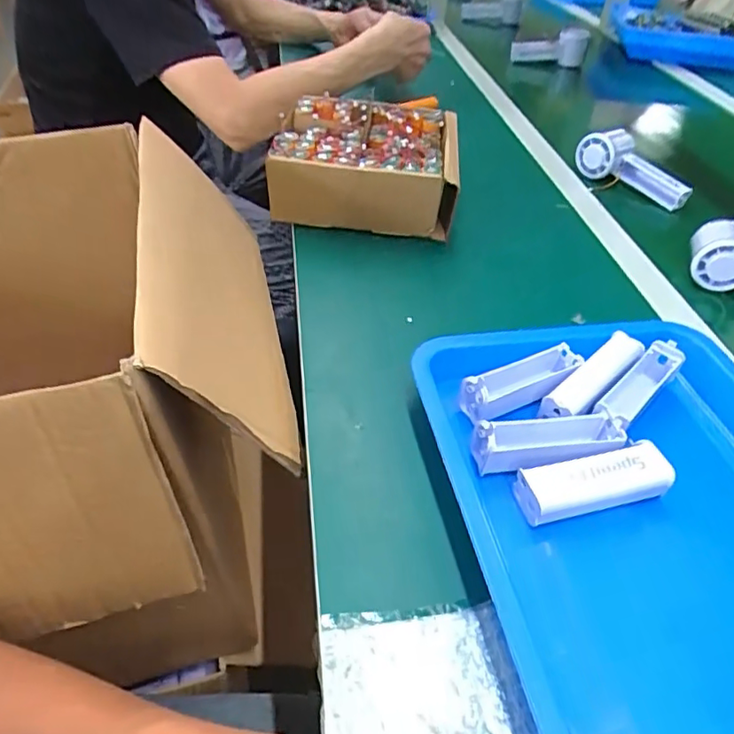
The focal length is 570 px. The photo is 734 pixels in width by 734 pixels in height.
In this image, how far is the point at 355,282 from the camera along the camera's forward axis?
577mm

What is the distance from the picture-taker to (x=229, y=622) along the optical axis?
1.840ft

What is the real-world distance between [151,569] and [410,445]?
193mm

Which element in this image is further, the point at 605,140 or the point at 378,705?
the point at 605,140

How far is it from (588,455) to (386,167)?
0.37m

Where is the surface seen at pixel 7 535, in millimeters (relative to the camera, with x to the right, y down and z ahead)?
(-208, 98, 331)

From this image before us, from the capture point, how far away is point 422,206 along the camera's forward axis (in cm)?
64.8

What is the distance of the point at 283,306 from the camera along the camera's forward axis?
1131 mm

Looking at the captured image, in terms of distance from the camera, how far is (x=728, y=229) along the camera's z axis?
25.38 inches

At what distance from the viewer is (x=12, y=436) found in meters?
0.30

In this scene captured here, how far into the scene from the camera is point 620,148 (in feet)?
2.61

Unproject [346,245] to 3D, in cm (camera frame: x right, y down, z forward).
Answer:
(-2.3, -13.1, 62.1)

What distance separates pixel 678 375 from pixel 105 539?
448 mm

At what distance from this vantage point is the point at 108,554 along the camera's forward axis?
0.35 metres

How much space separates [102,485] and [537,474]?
0.27m

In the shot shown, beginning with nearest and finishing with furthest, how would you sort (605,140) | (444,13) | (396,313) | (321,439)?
(321,439) → (396,313) → (605,140) → (444,13)

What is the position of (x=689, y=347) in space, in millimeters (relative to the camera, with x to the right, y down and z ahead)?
(269, -17, 479)

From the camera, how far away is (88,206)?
23.62 inches

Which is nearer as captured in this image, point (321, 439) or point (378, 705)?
point (378, 705)

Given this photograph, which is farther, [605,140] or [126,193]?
[605,140]

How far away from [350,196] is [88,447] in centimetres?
41.0

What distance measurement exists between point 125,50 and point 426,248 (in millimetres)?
697

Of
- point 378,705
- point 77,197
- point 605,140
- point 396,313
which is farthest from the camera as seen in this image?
point 605,140
